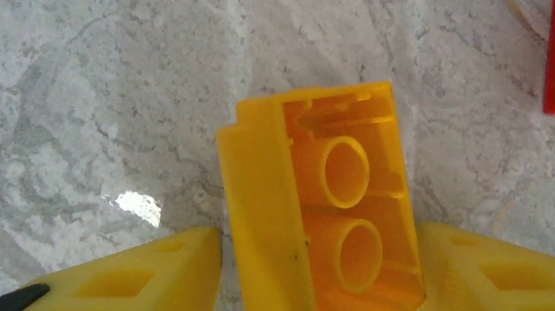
how far to strafe and how far to raise or lower to aim at the lego @ column 314, row 179
Report lengths in cm. Leave out the unit. Use signs: + is right and up. -> -0.1, +2.8
